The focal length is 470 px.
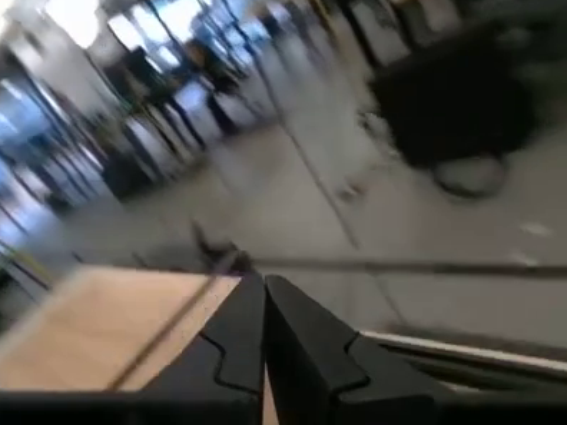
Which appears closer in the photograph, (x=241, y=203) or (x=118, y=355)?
(x=118, y=355)

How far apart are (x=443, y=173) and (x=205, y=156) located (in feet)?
9.361

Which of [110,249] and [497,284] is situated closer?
[497,284]

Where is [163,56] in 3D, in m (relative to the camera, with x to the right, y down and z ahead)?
(-1.168, -1.521, 4.381)

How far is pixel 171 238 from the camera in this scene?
3.671 meters

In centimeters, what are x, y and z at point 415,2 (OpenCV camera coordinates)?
(72.4, -116.9, 266.5)

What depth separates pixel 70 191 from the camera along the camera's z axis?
4677mm

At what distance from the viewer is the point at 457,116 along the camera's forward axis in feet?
8.012

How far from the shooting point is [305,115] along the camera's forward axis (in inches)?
176.81

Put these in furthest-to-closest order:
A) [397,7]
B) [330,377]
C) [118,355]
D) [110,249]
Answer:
[110,249] → [397,7] → [118,355] → [330,377]

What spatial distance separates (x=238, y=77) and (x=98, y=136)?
155.0 cm

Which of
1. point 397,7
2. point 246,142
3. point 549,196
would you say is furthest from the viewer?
point 246,142

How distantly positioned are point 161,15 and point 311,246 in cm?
302.7

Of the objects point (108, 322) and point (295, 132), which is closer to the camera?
point (108, 322)

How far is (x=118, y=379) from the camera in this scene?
0.367 metres

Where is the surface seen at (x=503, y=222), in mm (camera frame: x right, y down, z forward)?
(890, 41, 2016)

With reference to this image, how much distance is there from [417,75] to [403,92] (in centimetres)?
11.8

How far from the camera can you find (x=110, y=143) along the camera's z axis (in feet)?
14.961

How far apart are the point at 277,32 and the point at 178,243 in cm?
226.4

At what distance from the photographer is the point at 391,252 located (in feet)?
7.222

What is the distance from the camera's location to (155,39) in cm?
434.1

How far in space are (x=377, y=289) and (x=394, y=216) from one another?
54.5 cm

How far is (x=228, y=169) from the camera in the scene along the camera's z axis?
166.25 inches
